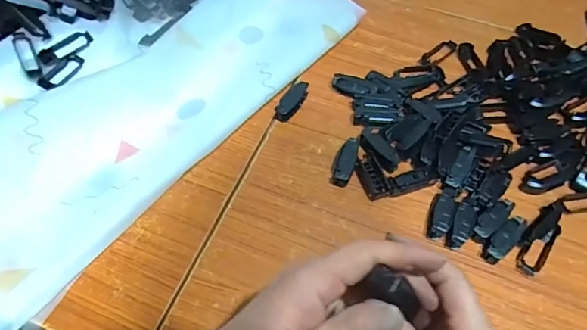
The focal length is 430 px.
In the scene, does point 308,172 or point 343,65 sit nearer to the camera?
point 308,172

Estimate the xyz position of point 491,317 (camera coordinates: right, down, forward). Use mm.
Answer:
(161, 124, 351)

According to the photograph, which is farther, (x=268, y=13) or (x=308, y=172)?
(x=268, y=13)

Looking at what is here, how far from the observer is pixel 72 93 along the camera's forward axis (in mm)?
418

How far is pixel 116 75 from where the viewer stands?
0.436 meters

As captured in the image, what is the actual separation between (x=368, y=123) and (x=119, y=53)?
0.286m

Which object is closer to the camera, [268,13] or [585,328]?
[585,328]

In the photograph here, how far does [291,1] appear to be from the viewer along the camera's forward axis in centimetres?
51.1

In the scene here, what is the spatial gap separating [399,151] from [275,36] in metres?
0.194

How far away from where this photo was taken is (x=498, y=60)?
48.8 cm

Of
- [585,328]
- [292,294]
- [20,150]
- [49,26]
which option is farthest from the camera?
[49,26]

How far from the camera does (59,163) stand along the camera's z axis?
0.397m

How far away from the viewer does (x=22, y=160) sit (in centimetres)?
38.7

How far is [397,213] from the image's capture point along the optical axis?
0.398 metres

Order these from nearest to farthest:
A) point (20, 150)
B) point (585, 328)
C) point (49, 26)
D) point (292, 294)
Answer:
point (292, 294) → point (585, 328) → point (20, 150) → point (49, 26)

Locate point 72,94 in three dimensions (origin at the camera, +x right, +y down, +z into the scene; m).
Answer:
(-0.214, -0.068, 0.417)

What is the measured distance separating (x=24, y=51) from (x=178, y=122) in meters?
0.177

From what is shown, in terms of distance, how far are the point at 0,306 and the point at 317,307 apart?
0.267m

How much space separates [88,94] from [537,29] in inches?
20.15

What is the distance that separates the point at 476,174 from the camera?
1.328ft

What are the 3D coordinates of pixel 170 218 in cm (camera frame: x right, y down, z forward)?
(-11.0, 4.8, 38.7)

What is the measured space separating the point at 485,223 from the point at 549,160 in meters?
0.110

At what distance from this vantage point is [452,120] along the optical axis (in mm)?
419
